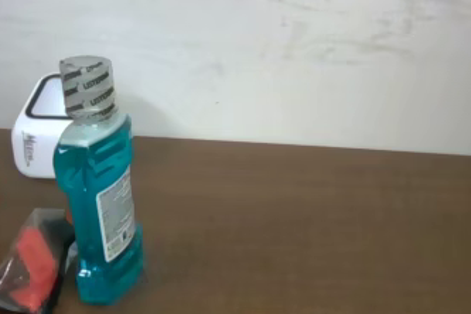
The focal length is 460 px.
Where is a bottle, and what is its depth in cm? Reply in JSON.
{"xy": [94, 150], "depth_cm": 28.6}
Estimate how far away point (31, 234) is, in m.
0.359
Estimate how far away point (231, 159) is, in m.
0.584
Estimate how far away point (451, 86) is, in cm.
57.7
